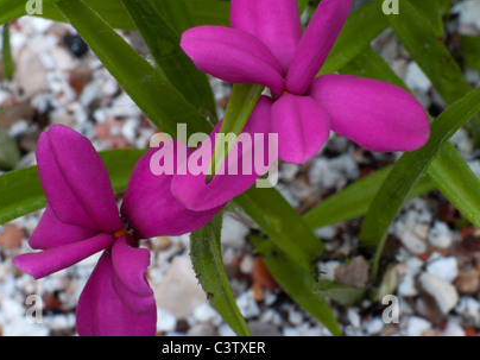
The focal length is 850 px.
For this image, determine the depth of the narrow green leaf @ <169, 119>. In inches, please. The camera is 4.4 in from the narrow green leaf @ <169, 119>.
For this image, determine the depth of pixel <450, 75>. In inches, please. The camera is 5.3 in from pixel <450, 75>.
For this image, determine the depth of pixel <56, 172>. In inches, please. The camera is 3.7 in from pixel <56, 172>.
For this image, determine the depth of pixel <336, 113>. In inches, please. The camera is 3.5 in from pixel <336, 113>.
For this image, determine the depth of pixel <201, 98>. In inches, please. The camera is 4.8 in from pixel <201, 98>.
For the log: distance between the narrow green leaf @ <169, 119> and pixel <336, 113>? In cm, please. Best guess: 2.9 cm.
